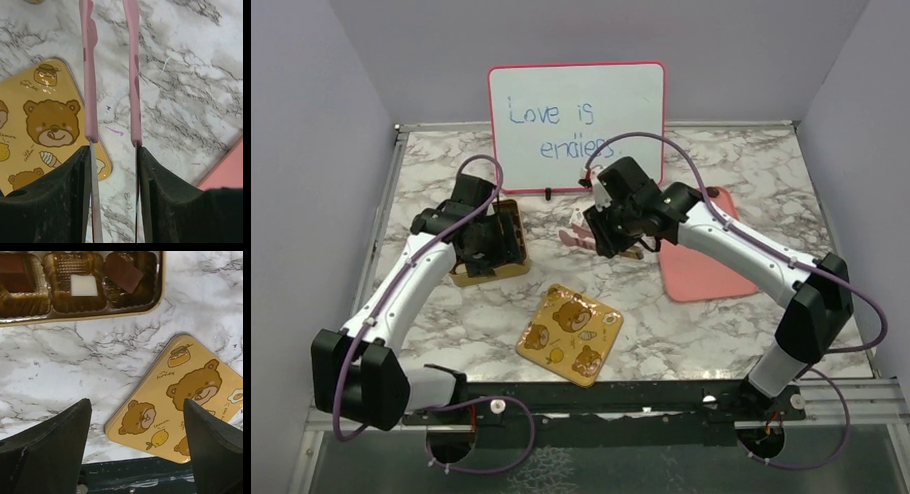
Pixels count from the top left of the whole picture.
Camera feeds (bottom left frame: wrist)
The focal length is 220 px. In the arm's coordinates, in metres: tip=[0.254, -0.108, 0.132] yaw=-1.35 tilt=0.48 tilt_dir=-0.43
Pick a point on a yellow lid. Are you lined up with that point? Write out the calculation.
Yellow lid: pixel (194, 388)
Where the gripper would land: (108, 343)
Error right in the picture ~ 0.117 m
Error up in the picture ~ -0.078 m
Picture right, in the arm's axes = (cos(yaw), sin(yaw)) = (cos(-1.35), sin(-1.35)) = (0.219, -0.976)
Picture up, in the arm's axes = (-sin(yaw), cos(yaw)) = (0.976, 0.219)
Move = error right * picture right + error up * picture up = 0.117 * (0.219, -0.976) + (-0.078) * (0.976, 0.219) = (-0.051, -0.131) m
New position = tip + move = (0.254, -0.108) + (-0.051, -0.131) = (0.203, -0.239) m
Length of the move = sqrt((-0.051)**2 + (-0.131)**2) = 0.141 m
Lined up (within 0.02 m)? 0.141 >= 0.02, so no
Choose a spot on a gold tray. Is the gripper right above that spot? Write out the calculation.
Gold tray: pixel (47, 319)
Where the gripper would land: (108, 343)
Error right in the picture ~ -0.053 m
Error up in the picture ~ 0.045 m
Picture right, in the arm's axes = (cos(yaw), sin(yaw)) = (cos(-1.35), sin(-1.35)) = (0.219, -0.976)
Picture up, in the arm's axes = (-sin(yaw), cos(yaw)) = (0.976, 0.219)
Move = error right * picture right + error up * picture up = -0.053 * (0.219, -0.976) + 0.045 * (0.976, 0.219) = (0.032, 0.062) m
New position = tip + move = (0.254, -0.108) + (0.032, 0.062) = (0.286, -0.046) m
Length of the move = sqrt(0.032**2 + 0.062**2) = 0.070 m
Lined up (within 0.02 m)? 0.070 >= 0.02, so no
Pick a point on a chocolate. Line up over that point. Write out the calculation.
Chocolate: pixel (12, 273)
Where the gripper would land: (108, 343)
Error right in the picture ~ -0.071 m
Error up in the picture ~ 0.075 m
Picture right, in the arm's axes = (cos(yaw), sin(yaw)) = (cos(-1.35), sin(-1.35)) = (0.219, -0.976)
Picture up, in the arm's axes = (-sin(yaw), cos(yaw)) = (0.976, 0.219)
Move = error right * picture right + error up * picture up = -0.071 * (0.219, -0.976) + 0.075 * (0.976, 0.219) = (0.058, 0.086) m
New position = tip + move = (0.254, -0.108) + (0.058, 0.086) = (0.312, -0.022) m
Length of the move = sqrt(0.058**2 + 0.086**2) = 0.104 m
Lined up before the move (within 0.02 m)? 0.104 >= 0.02, so no
